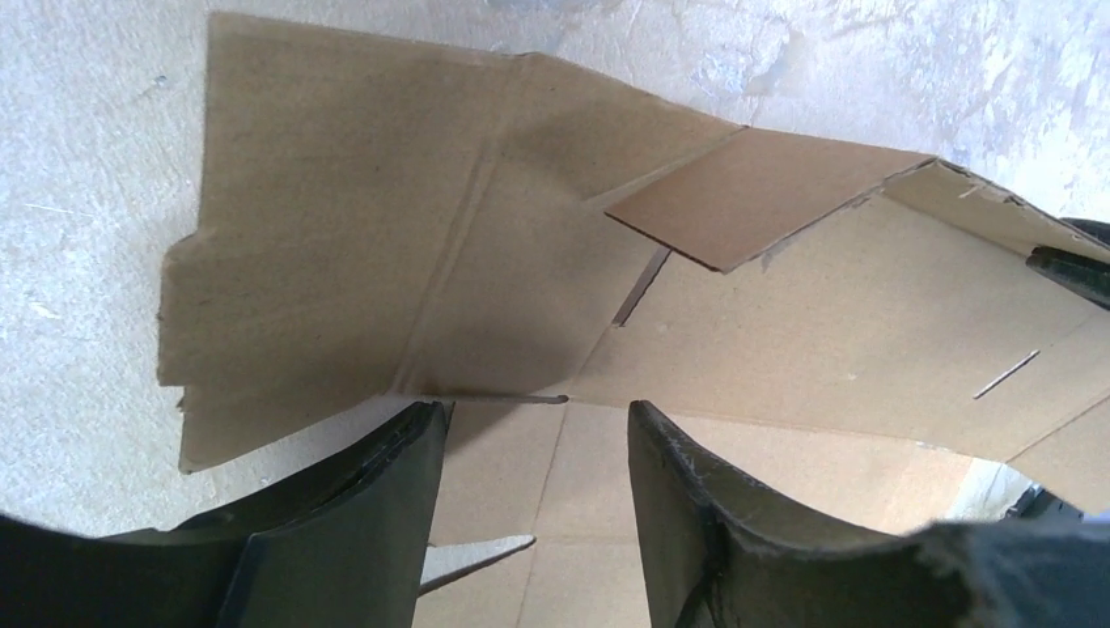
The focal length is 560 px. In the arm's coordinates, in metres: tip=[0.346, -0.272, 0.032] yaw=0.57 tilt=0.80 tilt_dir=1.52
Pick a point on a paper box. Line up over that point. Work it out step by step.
Paper box: at (495, 229)
Where the gripper would land: (510, 398)
Offset right in the image ~ -0.011 m
Offset up in the image ~ 0.049 m
Image right, in the arm's axes = (cos(yaw), sin(yaw)) = (cos(0.57), sin(0.57)) = (0.842, 0.540)
Image up, in the arm's axes = (-sin(yaw), cos(yaw)) = (-0.540, 0.842)
Move = offset right * image right + offset up * image up = -0.011 * (0.842, 0.540) + 0.049 * (-0.540, 0.842) = (-0.036, 0.035) m
Goal = tip + move = (0.346, -0.272) + (-0.036, 0.035) = (0.310, -0.237) m
Length of the move = sqrt((-0.036)**2 + 0.035**2) = 0.050 m
Lined up before the move (within 0.02 m)? 0.050 >= 0.02, so no
